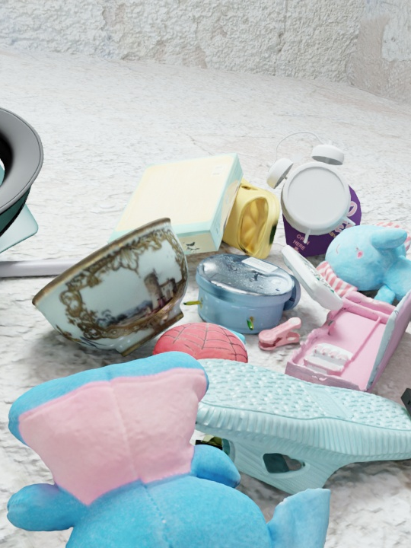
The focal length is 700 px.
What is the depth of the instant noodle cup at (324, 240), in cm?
112.3
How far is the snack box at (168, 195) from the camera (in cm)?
96.2
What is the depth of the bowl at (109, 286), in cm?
70.2
